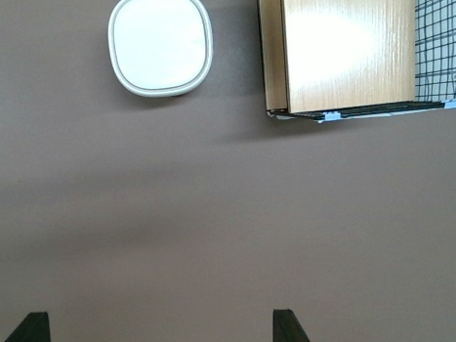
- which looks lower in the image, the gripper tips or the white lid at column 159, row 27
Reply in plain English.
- The gripper tips are lower in the image.
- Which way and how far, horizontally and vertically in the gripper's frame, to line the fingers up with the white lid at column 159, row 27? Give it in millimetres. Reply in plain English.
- The in-plane displacement from the gripper axis to the white lid at column 159, row 27 amounts to 29 millimetres to the left and 200 millimetres up.
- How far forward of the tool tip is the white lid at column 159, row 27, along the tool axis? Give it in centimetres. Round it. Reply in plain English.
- Only counting the approach direction, the white lid at column 159, row 27 is forward of the fingertip plane by 35 centimetres.
